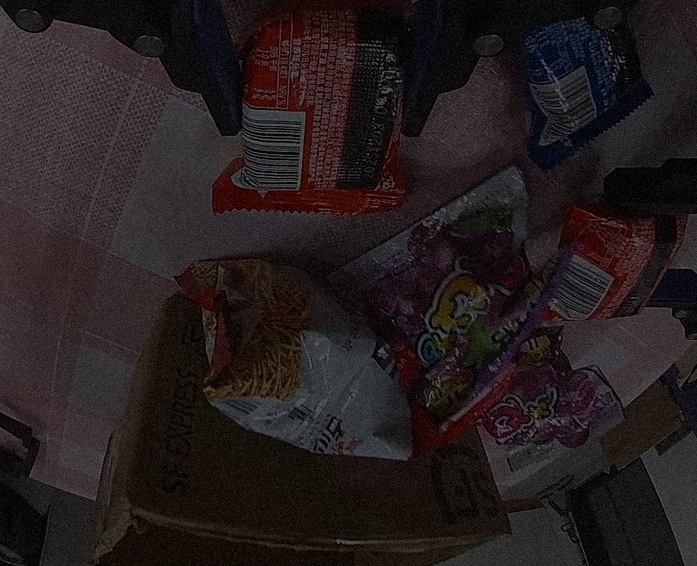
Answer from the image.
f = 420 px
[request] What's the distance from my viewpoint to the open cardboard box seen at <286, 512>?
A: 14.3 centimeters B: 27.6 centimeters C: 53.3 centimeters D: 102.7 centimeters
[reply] A
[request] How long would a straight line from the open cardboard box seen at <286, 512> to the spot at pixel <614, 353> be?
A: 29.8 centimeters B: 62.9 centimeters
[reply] A
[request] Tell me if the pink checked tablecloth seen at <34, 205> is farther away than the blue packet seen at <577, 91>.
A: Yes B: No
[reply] A
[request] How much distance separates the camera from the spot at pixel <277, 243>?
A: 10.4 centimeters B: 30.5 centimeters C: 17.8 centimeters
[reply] C
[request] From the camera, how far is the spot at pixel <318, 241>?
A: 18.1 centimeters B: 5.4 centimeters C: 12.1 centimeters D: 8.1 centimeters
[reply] A
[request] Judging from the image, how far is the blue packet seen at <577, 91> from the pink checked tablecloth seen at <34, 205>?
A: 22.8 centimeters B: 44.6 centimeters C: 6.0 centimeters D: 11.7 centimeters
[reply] A
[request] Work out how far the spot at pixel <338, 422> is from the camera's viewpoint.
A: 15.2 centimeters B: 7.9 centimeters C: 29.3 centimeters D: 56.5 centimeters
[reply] A
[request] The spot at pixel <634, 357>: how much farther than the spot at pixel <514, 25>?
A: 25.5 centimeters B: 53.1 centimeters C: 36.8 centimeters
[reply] A
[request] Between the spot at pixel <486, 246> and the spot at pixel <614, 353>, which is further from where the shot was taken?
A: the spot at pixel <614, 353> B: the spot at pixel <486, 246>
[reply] A
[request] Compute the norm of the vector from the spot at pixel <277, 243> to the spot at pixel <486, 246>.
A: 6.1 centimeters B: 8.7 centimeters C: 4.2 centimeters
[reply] B
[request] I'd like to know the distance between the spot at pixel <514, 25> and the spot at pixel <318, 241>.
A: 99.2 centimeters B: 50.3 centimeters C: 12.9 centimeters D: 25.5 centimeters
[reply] C
